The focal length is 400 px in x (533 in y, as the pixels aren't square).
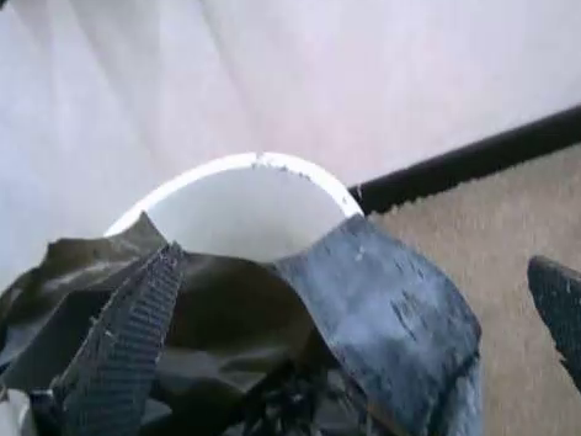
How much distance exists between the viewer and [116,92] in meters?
0.57

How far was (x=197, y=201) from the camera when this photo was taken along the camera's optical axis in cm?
38.7

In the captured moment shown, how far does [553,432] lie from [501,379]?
0.07 meters

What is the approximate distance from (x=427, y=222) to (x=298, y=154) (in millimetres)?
218

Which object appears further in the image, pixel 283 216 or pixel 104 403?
pixel 283 216

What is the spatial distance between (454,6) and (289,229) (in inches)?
13.26

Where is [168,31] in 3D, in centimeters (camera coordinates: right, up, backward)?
(-15.8, 18.0, -52.8)

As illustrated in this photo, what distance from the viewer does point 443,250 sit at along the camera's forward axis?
58.2cm

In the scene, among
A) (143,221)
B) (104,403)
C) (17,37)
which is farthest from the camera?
(17,37)

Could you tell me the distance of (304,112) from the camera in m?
0.59

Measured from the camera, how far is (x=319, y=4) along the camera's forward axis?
514mm

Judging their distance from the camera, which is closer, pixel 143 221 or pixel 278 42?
pixel 143 221

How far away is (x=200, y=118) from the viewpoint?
591 millimetres

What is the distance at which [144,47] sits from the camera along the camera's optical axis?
53.7 centimetres

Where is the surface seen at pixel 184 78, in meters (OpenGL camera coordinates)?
(-0.146, 0.144, -0.560)

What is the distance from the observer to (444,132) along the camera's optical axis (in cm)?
61.2

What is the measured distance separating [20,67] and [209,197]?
0.35 metres

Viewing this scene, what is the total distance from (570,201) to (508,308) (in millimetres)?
174

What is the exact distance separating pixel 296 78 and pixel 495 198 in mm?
335

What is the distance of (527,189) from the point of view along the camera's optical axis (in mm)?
597

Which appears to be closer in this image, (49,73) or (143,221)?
(143,221)

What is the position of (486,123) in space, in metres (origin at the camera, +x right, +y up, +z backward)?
(0.302, 0.108, -0.608)

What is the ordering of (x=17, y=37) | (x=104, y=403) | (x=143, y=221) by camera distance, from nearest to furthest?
(x=104, y=403), (x=143, y=221), (x=17, y=37)
